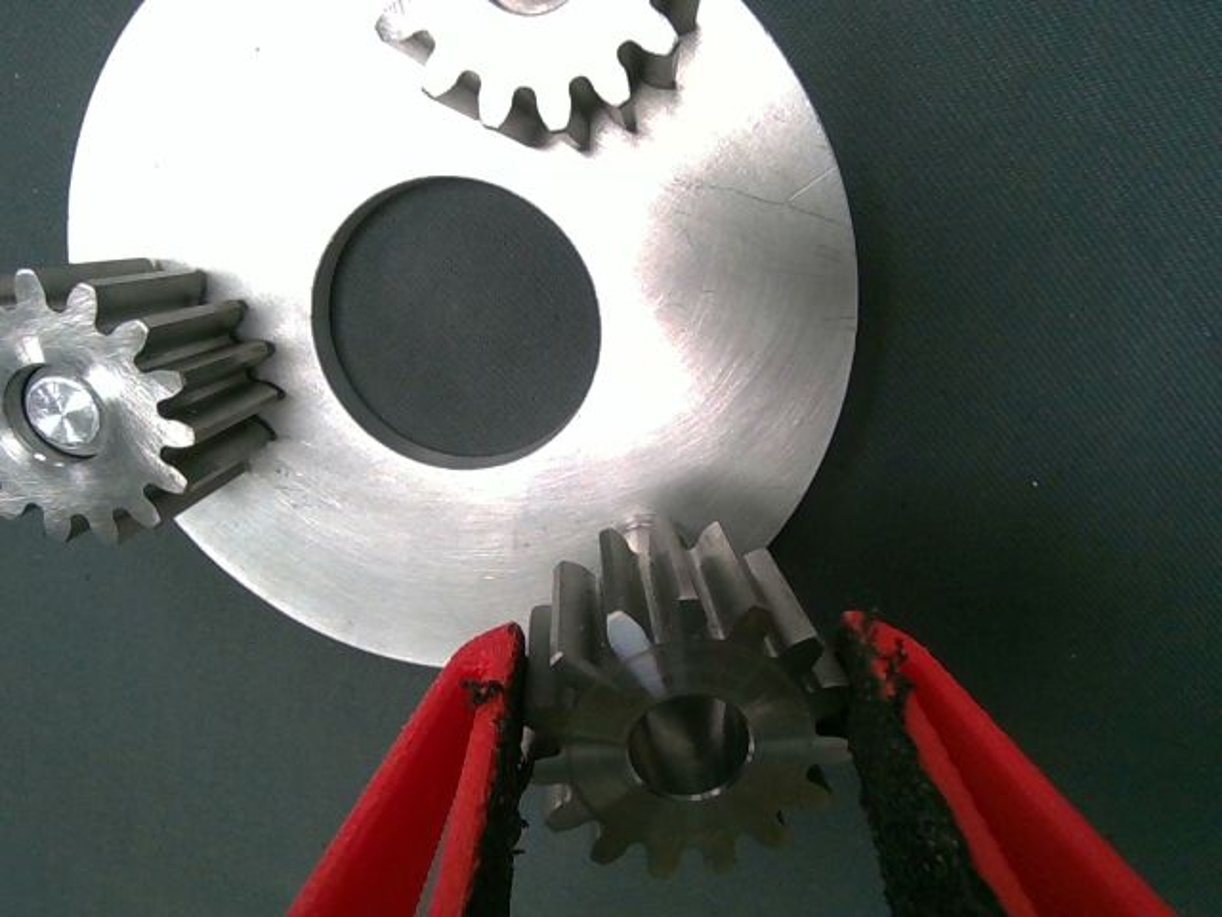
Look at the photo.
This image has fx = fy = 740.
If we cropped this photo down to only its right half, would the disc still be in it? no
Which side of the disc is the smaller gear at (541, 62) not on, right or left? left
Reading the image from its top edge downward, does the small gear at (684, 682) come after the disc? yes
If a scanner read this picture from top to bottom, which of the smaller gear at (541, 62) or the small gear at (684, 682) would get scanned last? the small gear
